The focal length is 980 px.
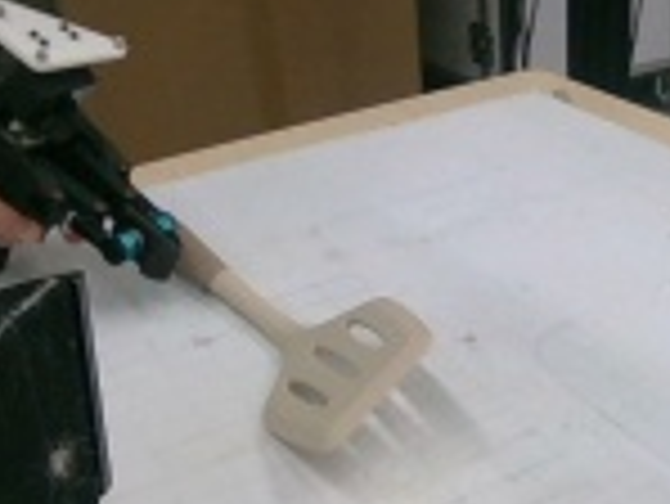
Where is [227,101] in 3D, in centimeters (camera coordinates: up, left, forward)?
(34.0, 23.8, 225.2)

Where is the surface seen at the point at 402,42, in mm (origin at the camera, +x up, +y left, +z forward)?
(504, -168, 2368)

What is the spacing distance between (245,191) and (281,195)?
1.27 inches

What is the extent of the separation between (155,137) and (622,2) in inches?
42.98

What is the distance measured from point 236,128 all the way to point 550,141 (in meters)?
1.63

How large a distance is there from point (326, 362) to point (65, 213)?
0.18 m

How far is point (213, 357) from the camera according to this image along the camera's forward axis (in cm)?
49.4

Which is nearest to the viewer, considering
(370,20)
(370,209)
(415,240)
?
(415,240)

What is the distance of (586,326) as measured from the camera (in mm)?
475

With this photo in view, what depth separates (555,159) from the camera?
2.227 ft

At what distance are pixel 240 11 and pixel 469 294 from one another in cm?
177.9

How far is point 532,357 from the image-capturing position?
1.497 ft

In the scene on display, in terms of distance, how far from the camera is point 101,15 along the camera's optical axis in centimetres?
209.1

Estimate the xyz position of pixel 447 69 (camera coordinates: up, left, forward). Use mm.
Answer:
(519, -327, 2787)

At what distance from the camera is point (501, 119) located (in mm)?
770

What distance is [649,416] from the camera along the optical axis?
0.40m

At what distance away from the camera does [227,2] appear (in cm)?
216.8

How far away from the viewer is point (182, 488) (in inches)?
15.92

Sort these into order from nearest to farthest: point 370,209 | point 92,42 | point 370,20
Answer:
point 92,42 < point 370,209 < point 370,20

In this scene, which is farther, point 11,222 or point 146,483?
point 11,222

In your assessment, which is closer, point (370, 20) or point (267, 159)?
point (267, 159)

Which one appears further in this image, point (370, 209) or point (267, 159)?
point (267, 159)

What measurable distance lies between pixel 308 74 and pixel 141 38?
0.39 m
